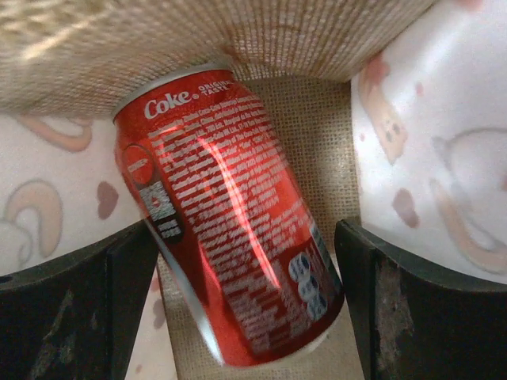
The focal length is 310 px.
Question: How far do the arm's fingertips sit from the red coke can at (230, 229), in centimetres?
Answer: 4.4

